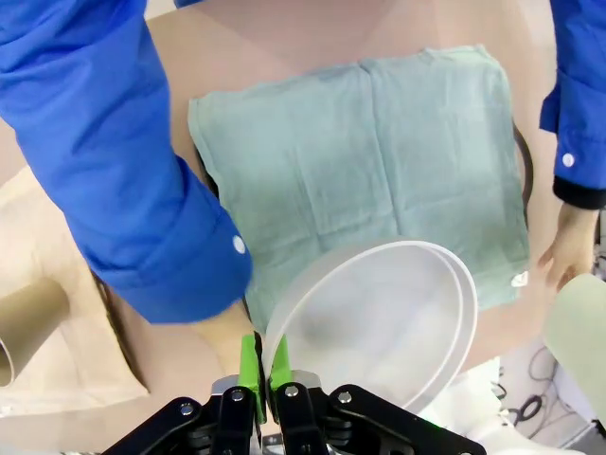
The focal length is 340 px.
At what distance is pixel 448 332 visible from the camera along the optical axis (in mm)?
182

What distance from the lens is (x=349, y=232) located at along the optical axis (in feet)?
1.313

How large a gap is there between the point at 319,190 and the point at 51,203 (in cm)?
33.1

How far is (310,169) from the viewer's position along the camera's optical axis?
1.248 ft

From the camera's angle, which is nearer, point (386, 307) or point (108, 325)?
point (386, 307)

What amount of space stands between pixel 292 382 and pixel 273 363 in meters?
0.016

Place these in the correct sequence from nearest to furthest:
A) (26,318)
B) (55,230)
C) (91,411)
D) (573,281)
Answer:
(573,281), (26,318), (55,230), (91,411)

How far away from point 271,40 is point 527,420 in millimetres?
2606

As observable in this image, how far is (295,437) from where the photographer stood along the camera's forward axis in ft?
0.293

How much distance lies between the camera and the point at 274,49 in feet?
1.175

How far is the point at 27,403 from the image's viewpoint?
0.428 meters

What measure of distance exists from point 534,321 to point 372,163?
0.400m

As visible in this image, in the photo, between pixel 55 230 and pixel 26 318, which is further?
pixel 55 230

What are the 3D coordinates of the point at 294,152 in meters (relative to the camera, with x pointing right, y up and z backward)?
(0.000, 0.091, -0.376)

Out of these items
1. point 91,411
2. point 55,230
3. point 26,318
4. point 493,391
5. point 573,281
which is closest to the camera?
point 573,281

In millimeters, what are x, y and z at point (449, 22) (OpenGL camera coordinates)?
(205, 281, -363)

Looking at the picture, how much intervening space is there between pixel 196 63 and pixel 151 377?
1.372 feet

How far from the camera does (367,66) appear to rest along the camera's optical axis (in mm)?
352

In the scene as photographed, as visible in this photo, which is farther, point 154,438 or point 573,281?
point 573,281

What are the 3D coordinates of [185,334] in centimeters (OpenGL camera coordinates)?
(-14.3, -13.0, -42.0)

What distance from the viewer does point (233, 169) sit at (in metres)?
0.369

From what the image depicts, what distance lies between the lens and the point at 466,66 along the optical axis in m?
0.350

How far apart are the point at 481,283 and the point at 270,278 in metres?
0.283
